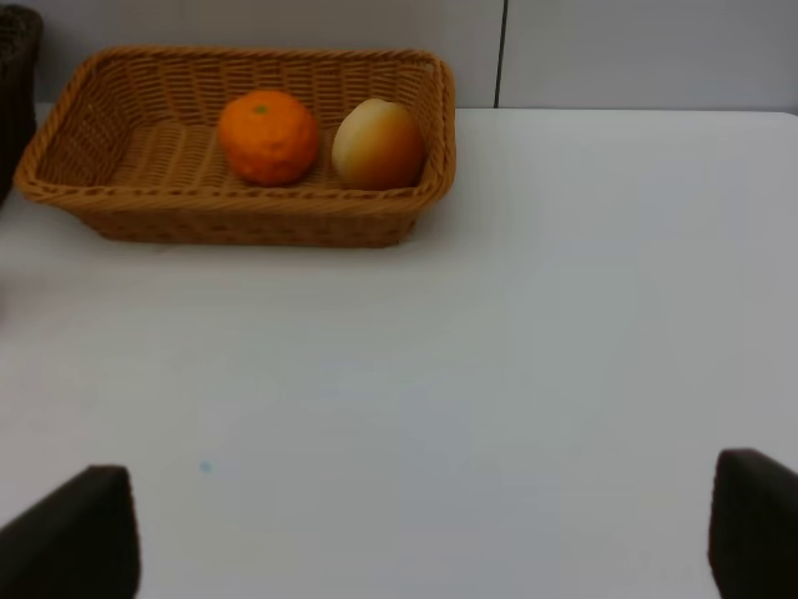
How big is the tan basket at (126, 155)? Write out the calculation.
Real size ~ 29.9 cm
Edges: (32, 143), (454, 149)
Size in pixels = sqrt((454 - 32)**2 + (149 - 143)**2) = 422 px
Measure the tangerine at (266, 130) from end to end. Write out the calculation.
Real size ~ 7.3 cm
Edges: (249, 93), (290, 181)
Size in pixels = sqrt((290 - 249)**2 + (181 - 93)**2) = 97 px
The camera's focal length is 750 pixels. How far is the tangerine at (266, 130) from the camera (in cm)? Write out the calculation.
Distance = focal length * real size / size in pixels = 750 * 7.3 / 97 = 56.4 cm
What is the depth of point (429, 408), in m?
0.458
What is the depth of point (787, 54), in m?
0.640
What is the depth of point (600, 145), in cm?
64.8
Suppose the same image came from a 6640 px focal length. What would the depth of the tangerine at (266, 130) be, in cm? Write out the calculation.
Distance = focal length * real size / size in pixels = 6640 * 7.3 / 97 = 499.7 cm
